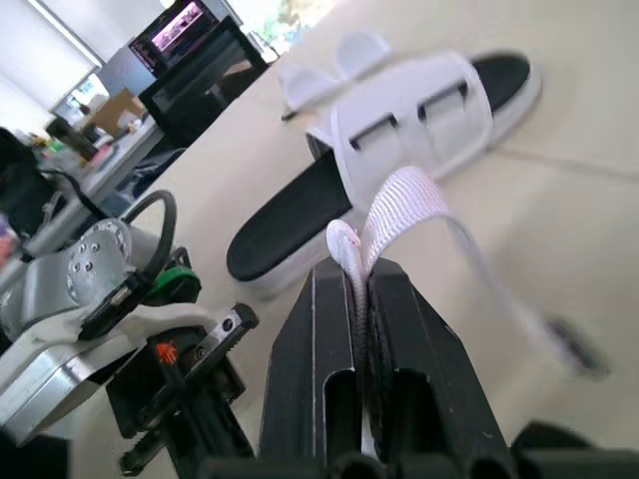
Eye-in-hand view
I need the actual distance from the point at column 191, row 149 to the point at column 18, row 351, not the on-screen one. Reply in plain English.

61.8 centimeters or so.

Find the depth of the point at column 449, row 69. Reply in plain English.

The camera is 22.8 centimeters from the point at column 449, row 69.

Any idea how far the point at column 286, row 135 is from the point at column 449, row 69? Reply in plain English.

It comes to 27.3 centimeters.

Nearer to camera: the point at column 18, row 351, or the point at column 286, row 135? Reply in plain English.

The point at column 18, row 351 is closer to the camera.

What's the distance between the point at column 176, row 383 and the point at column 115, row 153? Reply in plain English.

Estimated: 132.9 centimeters.

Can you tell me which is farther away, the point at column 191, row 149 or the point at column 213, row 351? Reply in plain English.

Probably the point at column 191, row 149.

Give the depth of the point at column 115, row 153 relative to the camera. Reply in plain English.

About 129.2 centimeters.

